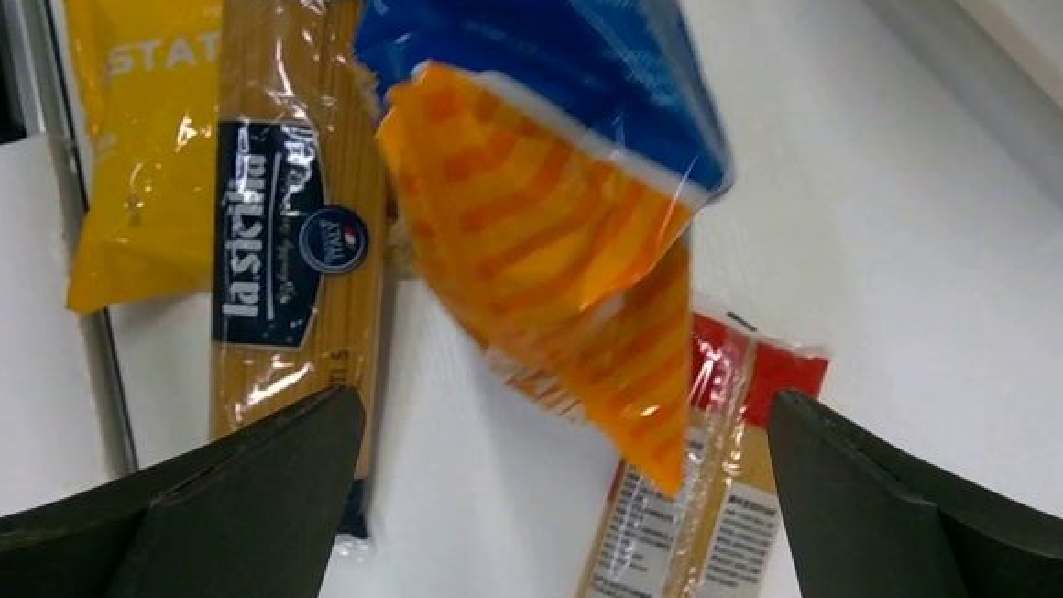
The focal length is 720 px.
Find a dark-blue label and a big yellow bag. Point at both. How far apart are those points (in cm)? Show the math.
Dark-blue label: at (277, 235), depth ≈ 33.3 cm
Big yellow bag: at (143, 28), depth ≈ 35.3 cm
Gap in the image plane ≈ 13.0 cm
Depth gap = 35.3 - 33.3 = 2.0 cm
Total distance = √(gap in the image plane² + depth gap²) = √(13.0² + 2.0²) = 13.2 cm
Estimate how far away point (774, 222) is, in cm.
39.8
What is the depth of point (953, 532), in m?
0.076
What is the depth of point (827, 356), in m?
0.387
